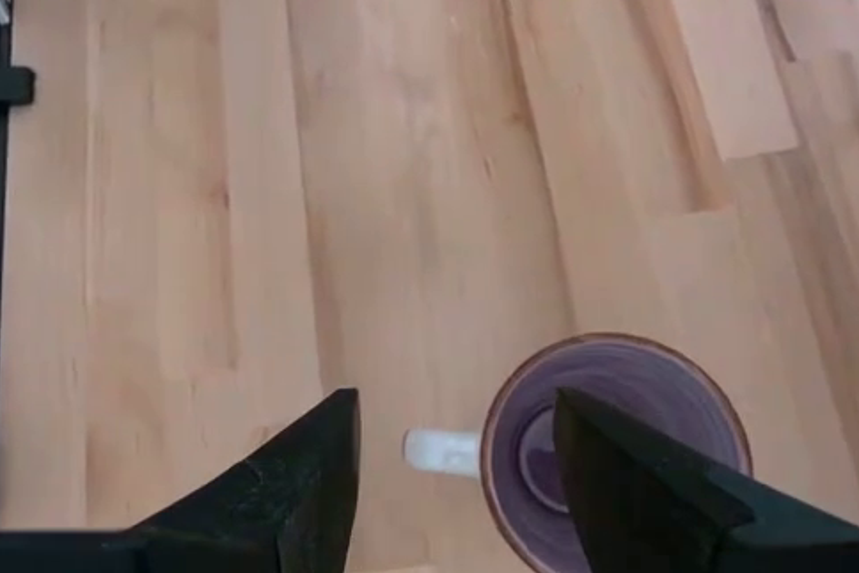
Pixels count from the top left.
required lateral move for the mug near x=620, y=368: right
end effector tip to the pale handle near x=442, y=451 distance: 0.11 m
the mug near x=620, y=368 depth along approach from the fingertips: 0.09 m
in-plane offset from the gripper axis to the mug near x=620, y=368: right by 0.06 m, then down by 0.04 m
